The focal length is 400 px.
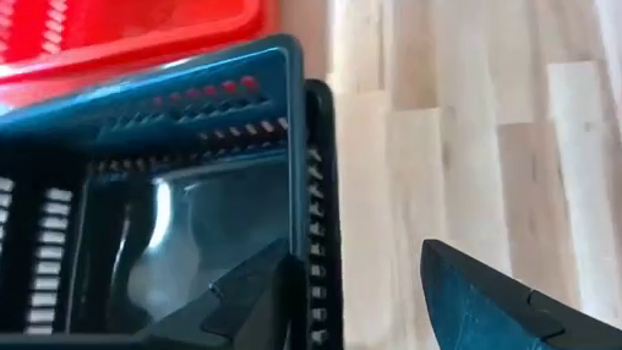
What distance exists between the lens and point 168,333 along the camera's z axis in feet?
0.190

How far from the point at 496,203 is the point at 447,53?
14.0 cm

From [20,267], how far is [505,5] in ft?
1.282

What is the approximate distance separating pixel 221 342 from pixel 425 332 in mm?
271

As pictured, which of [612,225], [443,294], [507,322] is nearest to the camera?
[507,322]

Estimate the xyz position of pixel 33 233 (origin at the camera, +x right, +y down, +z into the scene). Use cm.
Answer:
(-11.8, 2.5, 17.2)

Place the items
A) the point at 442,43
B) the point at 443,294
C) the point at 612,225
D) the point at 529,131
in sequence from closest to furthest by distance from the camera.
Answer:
the point at 443,294
the point at 612,225
the point at 529,131
the point at 442,43

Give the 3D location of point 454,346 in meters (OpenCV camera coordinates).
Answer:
(0.031, 0.038, 0.083)

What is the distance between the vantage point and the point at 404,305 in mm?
298

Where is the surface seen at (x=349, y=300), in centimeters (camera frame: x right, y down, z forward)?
(3.1, 10.0, 31.0)

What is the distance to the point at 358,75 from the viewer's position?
36.5 centimetres

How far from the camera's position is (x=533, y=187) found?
0.297 metres

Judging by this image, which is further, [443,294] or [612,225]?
[612,225]

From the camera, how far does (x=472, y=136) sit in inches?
12.64

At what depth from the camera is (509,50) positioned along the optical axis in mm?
333

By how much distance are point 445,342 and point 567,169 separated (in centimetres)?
26.8

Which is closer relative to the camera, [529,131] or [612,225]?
[612,225]

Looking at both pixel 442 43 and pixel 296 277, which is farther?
pixel 442 43

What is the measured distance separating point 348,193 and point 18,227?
22.6 centimetres

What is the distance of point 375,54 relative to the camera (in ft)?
1.204

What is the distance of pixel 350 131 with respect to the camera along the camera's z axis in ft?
1.151

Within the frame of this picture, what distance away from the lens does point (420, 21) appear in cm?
36.4

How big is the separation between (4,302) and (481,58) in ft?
1.170
